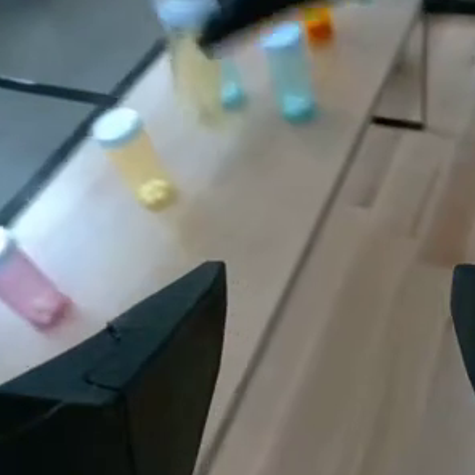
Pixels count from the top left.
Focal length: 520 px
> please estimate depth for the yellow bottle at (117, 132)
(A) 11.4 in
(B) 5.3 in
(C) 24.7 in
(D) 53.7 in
(A)
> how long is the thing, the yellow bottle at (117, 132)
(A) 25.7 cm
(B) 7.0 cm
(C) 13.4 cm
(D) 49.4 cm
(B)
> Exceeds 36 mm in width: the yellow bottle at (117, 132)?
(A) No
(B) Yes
(A)
